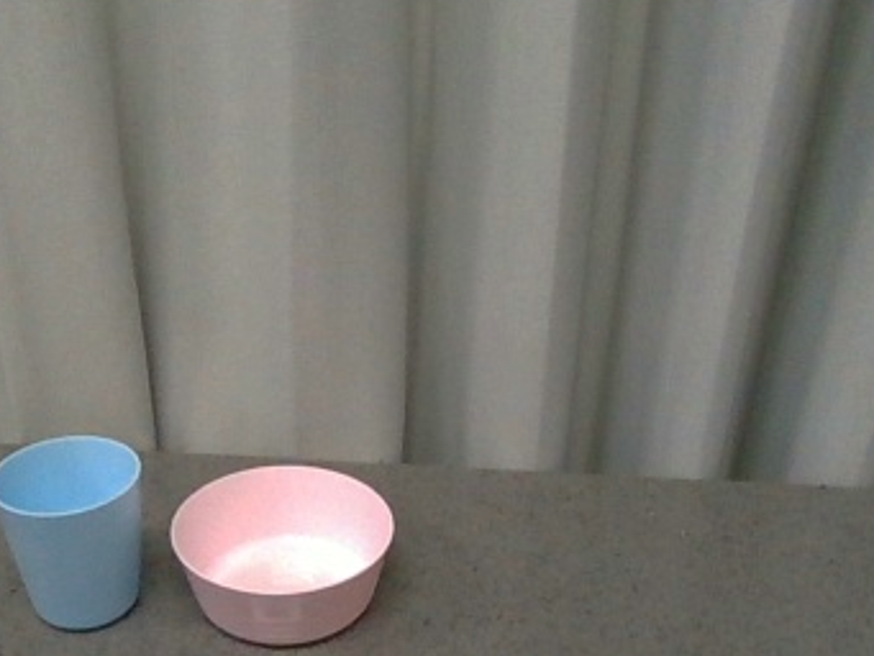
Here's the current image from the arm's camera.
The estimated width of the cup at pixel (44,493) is 6.8 centimetres.
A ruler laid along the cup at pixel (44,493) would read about 10.6 centimetres.
